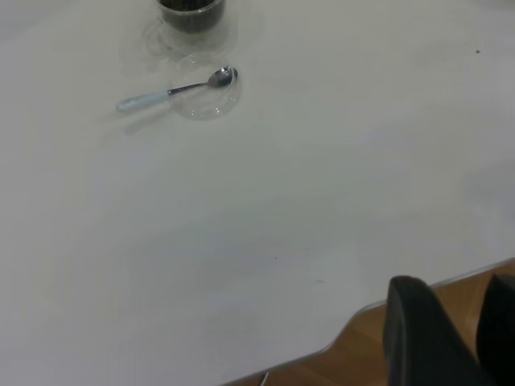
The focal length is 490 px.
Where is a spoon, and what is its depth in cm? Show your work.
Position in the image: (222, 78)
Opposite edges: (119, 110), (237, 72)
Size in the image = √((237 - 119)² + (110 - 72)²) = 124 px
Actual size ≈ 14.7 cm
Depth = focal length · actual size / size in the image = 490 · 14.7 / 124 = 58.1 cm
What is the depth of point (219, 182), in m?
0.535
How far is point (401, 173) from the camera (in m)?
0.527
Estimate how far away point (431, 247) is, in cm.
49.0
